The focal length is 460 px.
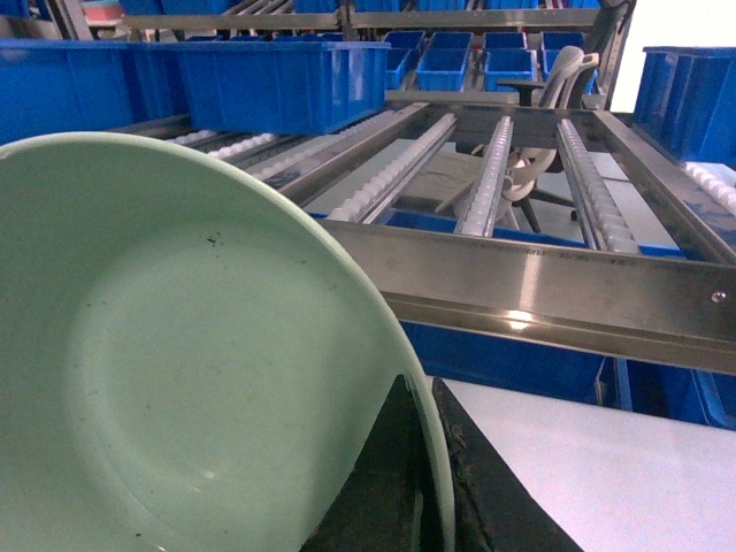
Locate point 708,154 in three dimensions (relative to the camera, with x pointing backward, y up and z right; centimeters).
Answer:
(-74.5, 21.5, 53.6)

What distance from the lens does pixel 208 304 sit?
117 mm

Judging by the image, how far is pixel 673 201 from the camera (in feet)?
1.844

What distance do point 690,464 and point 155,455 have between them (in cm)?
48.5

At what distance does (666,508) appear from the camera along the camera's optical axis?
15.76 inches

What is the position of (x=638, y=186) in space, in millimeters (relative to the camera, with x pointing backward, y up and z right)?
(-701, 153, 398)

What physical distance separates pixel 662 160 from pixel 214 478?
808 millimetres

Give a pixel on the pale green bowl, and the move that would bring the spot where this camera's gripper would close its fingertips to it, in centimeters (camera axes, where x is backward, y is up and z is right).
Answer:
(174, 368), offset (-2.3, 0.1, -6.4)

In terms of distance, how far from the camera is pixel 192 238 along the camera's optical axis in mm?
110

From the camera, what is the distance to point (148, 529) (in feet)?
0.417

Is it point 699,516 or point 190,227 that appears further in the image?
point 699,516

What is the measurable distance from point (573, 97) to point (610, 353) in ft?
3.652

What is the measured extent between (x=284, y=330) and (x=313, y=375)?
13 millimetres

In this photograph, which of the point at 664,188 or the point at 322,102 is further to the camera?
the point at 322,102

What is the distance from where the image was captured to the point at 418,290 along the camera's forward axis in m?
0.459

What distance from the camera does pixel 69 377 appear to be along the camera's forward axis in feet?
0.415

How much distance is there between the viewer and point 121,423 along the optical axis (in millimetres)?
130

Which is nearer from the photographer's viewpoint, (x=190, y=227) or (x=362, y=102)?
(x=190, y=227)
